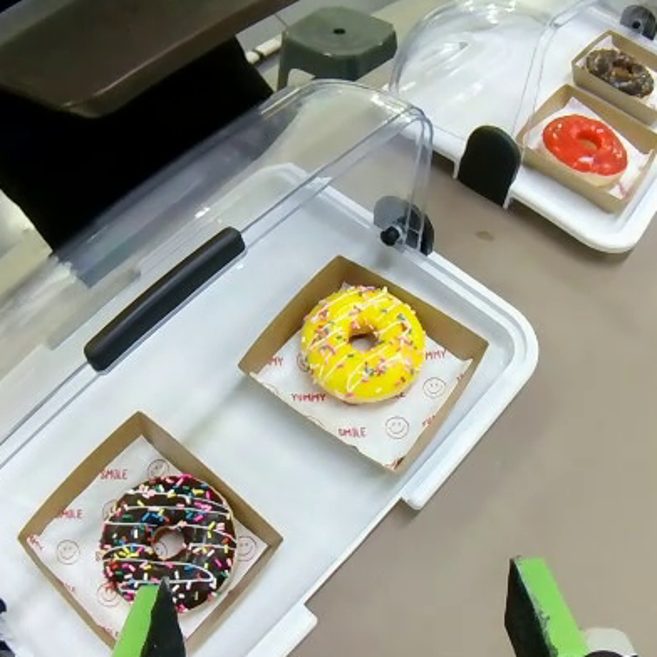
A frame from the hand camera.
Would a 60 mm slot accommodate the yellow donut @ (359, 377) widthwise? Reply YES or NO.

NO.

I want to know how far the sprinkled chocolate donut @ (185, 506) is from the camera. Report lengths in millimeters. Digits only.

383

